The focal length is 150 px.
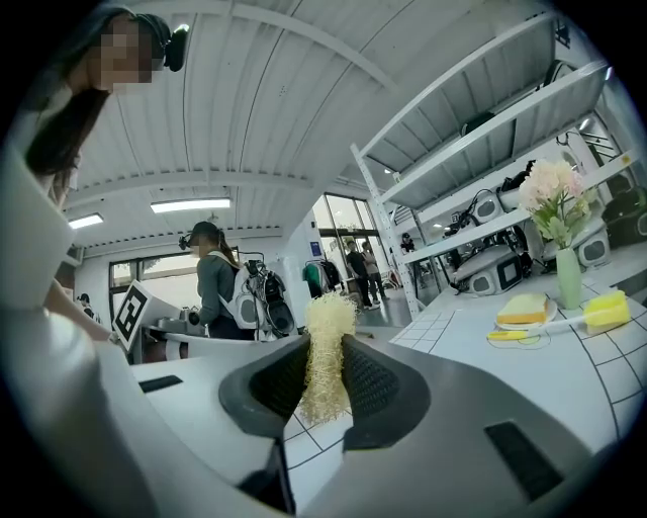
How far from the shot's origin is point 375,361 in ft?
0.214

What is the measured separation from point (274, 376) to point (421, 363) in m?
0.070

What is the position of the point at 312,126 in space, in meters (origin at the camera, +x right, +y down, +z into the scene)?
(-0.173, -1.680, 1.537)

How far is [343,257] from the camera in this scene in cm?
502.9

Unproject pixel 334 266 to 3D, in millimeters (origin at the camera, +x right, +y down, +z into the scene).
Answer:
(203, 147, 4130)

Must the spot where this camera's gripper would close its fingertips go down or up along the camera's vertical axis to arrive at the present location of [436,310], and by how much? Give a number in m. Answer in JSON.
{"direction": "down", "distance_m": 0.234}

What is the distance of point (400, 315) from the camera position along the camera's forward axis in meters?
2.169

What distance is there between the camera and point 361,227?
5845 mm

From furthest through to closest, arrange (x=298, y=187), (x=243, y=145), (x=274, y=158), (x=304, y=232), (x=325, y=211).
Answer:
(x=325, y=211)
(x=304, y=232)
(x=298, y=187)
(x=274, y=158)
(x=243, y=145)

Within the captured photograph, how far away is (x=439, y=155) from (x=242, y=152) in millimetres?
2132

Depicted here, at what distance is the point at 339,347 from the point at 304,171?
2.698m

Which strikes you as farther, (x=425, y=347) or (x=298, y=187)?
(x=298, y=187)

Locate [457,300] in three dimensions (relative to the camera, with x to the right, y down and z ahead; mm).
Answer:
(785, 239, 734)

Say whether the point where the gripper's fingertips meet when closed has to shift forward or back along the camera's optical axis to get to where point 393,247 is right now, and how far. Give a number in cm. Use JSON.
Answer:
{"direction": "forward", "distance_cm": 79.4}

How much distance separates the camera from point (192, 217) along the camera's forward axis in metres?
2.354

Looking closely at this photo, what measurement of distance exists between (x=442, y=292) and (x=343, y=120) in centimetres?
221.4

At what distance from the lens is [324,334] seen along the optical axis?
0.094m

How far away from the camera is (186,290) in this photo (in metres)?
2.642

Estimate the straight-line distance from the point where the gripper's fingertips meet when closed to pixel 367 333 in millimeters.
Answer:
2131

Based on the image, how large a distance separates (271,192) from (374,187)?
220.7cm

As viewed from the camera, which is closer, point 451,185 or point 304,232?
point 451,185

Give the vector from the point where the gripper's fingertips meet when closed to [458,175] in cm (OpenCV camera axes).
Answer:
(92.0, -64.8, 66.8)

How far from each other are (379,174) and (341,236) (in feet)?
9.285

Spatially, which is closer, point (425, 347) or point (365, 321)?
point (425, 347)

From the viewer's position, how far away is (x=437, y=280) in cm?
117.1

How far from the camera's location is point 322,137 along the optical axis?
1.722 metres

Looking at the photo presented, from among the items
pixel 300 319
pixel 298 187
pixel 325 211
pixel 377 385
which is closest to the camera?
pixel 377 385
